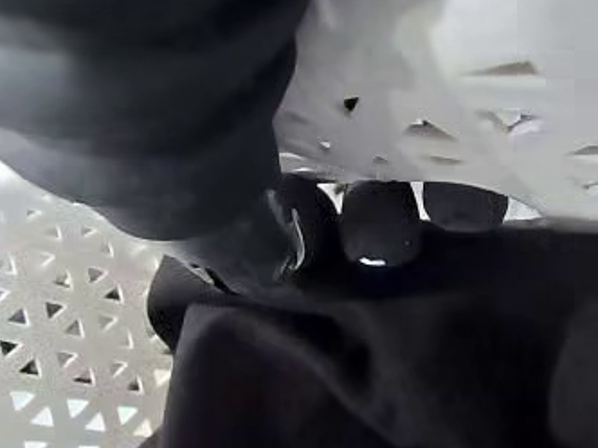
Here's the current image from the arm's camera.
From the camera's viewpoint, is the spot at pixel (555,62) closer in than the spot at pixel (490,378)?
yep

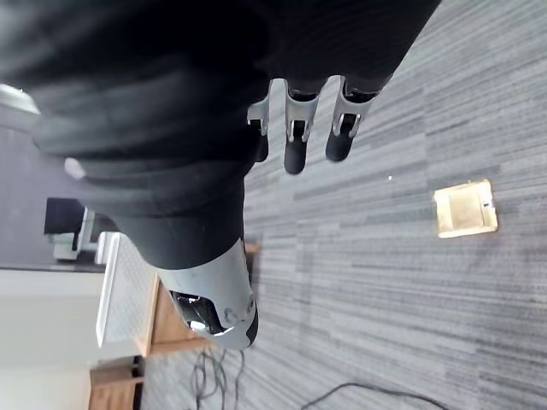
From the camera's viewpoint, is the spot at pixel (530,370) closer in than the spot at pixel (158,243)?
nope

